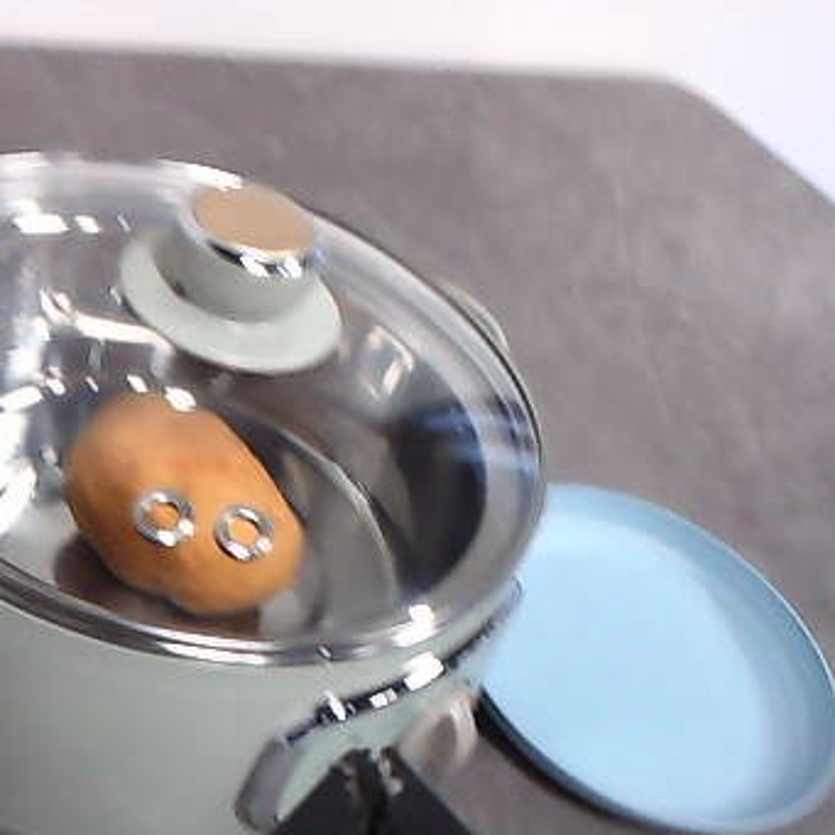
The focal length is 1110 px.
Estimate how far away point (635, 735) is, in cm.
50.0
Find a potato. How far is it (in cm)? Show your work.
Position in the image: (148, 456)
Endpoints: (103, 403), (251, 607)
Span in the image = √((251 − 103)² + (607 − 403)²) = 252 px
Physical span ≈ 9.3 cm
Distance = focal length × physical span ÷ span in the image = 1110 × 9.3 ÷ 252 = 41.0 cm
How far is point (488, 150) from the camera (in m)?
0.90
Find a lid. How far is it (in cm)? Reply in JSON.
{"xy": [28, 290], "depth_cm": 41.3}
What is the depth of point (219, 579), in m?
0.38
